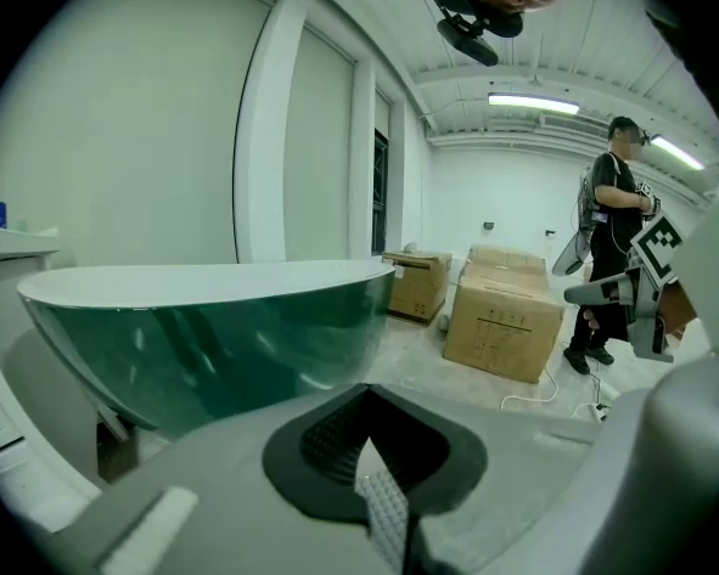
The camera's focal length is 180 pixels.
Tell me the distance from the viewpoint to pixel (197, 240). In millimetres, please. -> Approximately 706 millimetres.
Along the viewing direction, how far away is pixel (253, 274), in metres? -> Approximately 0.749 metres.
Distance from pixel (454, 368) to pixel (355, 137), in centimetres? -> Approximately 188.2 centimetres.
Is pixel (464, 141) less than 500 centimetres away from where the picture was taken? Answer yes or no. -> Yes.
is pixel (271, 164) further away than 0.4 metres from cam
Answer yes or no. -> Yes.
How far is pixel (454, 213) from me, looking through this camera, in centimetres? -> Approximately 280.6 centimetres.
